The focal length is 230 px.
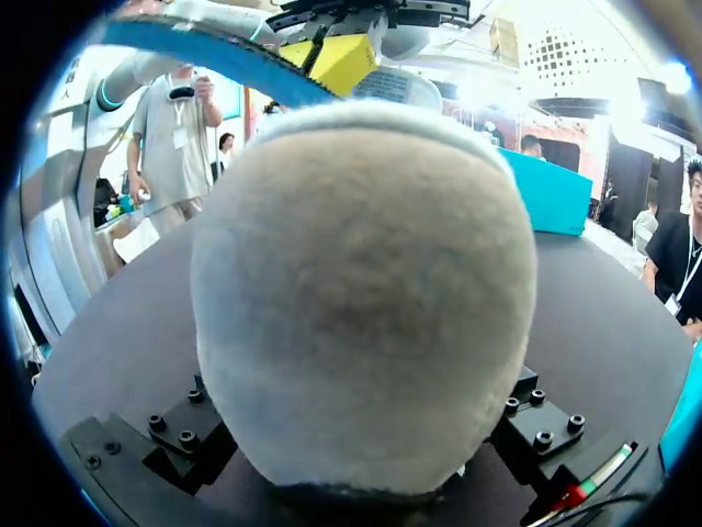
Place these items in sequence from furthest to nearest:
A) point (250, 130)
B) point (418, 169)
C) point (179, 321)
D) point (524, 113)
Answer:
point (524, 113) → point (250, 130) → point (179, 321) → point (418, 169)

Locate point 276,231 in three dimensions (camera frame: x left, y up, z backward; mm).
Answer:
(14, 6, -35)

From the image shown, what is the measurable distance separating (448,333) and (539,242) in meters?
0.397

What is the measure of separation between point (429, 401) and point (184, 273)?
297 mm

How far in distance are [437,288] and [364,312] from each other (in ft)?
0.040

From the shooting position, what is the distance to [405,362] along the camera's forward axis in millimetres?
37

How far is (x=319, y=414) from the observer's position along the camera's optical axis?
3.6cm

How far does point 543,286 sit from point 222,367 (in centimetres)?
28.0

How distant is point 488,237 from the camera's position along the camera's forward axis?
0.036m

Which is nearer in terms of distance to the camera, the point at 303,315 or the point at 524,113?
the point at 303,315

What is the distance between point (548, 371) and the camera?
0.366 feet

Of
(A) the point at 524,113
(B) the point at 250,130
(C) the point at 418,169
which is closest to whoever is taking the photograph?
(C) the point at 418,169

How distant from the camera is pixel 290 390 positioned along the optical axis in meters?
0.037

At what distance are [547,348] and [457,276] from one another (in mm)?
166

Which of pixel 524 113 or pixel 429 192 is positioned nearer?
pixel 429 192

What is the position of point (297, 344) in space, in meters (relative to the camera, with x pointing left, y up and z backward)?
(0.012, -0.013, -0.037)

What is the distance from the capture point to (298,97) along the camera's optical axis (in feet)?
0.494

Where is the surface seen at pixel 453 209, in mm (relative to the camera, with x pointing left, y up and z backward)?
(-14, 10, -35)

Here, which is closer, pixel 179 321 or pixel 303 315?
pixel 303 315

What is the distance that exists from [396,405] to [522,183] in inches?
16.51

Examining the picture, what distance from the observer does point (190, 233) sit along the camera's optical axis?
348 mm

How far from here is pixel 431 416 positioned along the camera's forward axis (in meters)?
0.038

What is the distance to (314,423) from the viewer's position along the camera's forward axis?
0.036 metres
